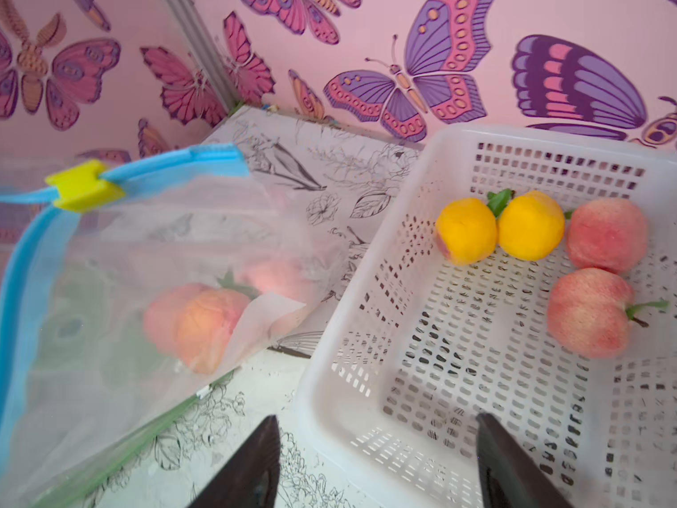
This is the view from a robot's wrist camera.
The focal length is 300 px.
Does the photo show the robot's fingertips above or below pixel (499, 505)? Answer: The robot's fingertips appear above pixel (499, 505) in the photo.
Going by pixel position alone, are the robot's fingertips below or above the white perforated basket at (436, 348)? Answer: In the photo, the robot's fingertips are below the white perforated basket at (436, 348).
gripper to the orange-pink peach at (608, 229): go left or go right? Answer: Right for the orange-pink peach at (608, 229).
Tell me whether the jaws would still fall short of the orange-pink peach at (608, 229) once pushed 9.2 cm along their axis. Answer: yes
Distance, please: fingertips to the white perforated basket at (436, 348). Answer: It measures 24.4 cm.
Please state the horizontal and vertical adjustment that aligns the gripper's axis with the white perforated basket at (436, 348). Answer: It's 6.2 cm right and 13.6 cm down.
